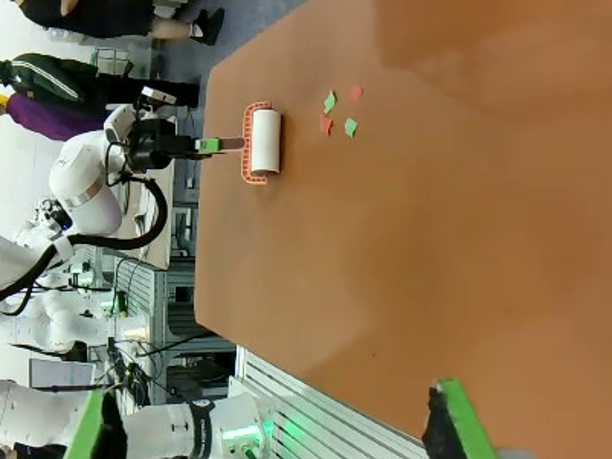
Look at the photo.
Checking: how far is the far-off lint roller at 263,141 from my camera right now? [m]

Roughly 0.880 m.

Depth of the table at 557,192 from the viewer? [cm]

It's about 43.8 cm away.

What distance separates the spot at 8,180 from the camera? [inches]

Depth: 132.7 in.

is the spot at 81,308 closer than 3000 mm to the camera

Yes

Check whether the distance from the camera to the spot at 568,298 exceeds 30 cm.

Yes

